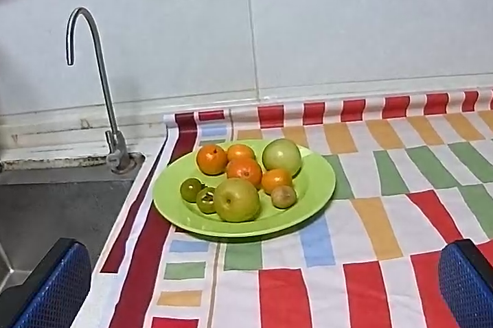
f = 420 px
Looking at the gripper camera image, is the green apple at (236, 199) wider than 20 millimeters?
Yes.

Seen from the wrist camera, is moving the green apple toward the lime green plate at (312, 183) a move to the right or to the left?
Right.

